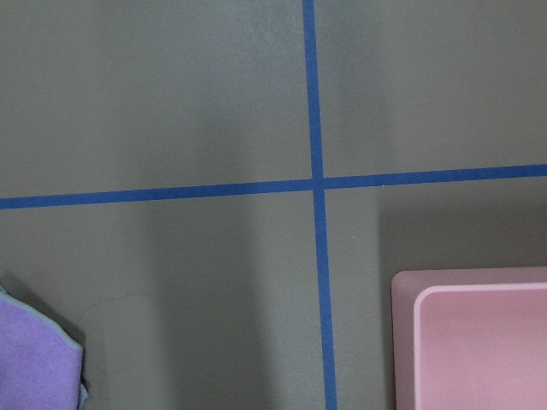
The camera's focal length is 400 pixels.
Tell me if the point at (490, 263) is beyond 20 inches from the camera. no
what depth is the point at (18, 368) at
(Unit: inches) Roughly is fine. Tell me briefly. Estimated at 14 inches.
Depth estimate for the point at (384, 65), please. (Unit: inches) Roughly is fine. Tell me briefly. 14 inches.
What is the distance between the camera and the point at (311, 121), in inches? Roughly is fine. Tell me briefly. 14 inches, roughly.
I need the actual distance from the point at (384, 65) to the point at (228, 231), not the on-screen one. (Unit: inches) Roughly is fine. Tell me briefly. Approximately 8 inches.
What's the z-distance of the point at (31, 124) from the camera, in inches? Roughly is fine. Tell me briefly. About 14 inches.
